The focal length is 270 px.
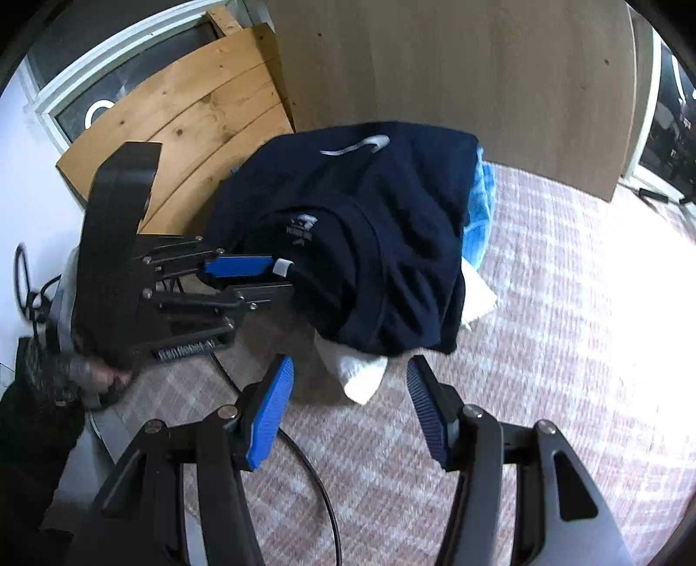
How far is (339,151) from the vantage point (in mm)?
272

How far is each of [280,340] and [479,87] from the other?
39.8 centimetres

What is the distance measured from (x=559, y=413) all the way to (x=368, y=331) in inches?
7.18

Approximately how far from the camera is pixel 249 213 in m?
0.256

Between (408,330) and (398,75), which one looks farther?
(398,75)

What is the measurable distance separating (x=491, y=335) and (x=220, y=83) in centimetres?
49.1

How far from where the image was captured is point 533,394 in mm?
170

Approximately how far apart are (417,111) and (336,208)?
252mm

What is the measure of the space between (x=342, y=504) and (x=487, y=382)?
0.156m

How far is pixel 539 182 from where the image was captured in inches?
10.96

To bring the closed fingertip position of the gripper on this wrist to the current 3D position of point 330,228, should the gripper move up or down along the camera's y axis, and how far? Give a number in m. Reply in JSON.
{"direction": "up", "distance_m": 0.084}

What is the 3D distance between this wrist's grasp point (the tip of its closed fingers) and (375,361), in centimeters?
7.9

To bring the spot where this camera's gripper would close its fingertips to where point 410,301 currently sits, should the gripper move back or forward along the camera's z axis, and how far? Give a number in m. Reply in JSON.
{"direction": "forward", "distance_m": 0.052}

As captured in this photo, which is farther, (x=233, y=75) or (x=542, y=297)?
(x=233, y=75)

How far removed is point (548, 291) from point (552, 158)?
204mm

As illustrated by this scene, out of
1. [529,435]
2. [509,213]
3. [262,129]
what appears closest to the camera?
[529,435]

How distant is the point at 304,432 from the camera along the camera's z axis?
0.673 feet

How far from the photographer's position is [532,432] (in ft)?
0.199

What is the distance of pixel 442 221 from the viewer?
0.677ft

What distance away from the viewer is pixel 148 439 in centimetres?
5.6

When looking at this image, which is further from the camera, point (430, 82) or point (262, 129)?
point (262, 129)

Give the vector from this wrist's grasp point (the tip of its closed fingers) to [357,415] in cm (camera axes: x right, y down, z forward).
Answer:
(0.8, 6.7, 7.3)

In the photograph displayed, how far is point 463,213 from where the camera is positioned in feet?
0.695

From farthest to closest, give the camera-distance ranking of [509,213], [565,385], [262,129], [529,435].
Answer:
1. [262,129]
2. [509,213]
3. [565,385]
4. [529,435]

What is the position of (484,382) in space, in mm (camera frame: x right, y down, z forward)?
(112, 77, 189)

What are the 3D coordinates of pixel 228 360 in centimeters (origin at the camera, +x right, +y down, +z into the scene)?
(-12.6, 7.6, 25.8)

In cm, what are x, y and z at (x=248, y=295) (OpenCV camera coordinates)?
(-6.7, 0.4, 17.2)
